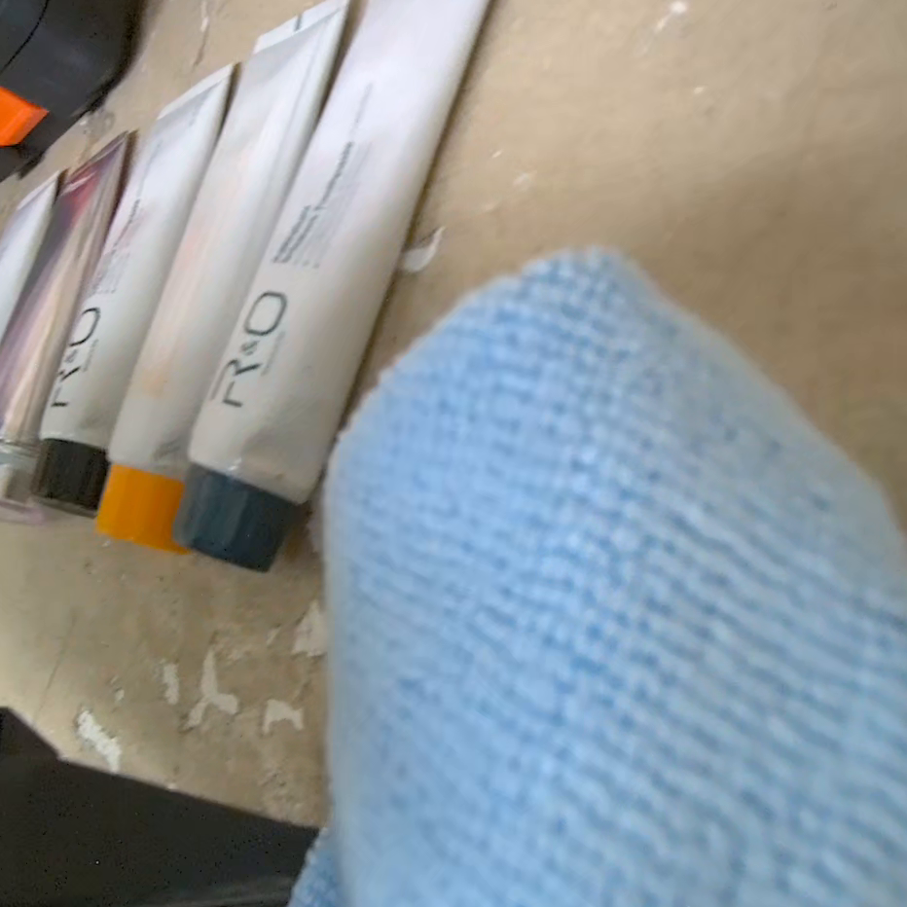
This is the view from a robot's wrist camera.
Q1. Looking at this image, is the cap at (233, 518) narrow enough for a gripper whose fingers open to 50 mm? Answer in JSON.
A1. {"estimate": true}

Q2. Which way does the cap at (233, 518) have to go in the picture to reach the tube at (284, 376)? Up or down? Answer in JSON.
A2. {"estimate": "up"}

Q3. Which way sideways should the cap at (233, 518) move so that it sits halfway across the photo horizontally? Answer in JSON.
A3. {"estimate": "right"}

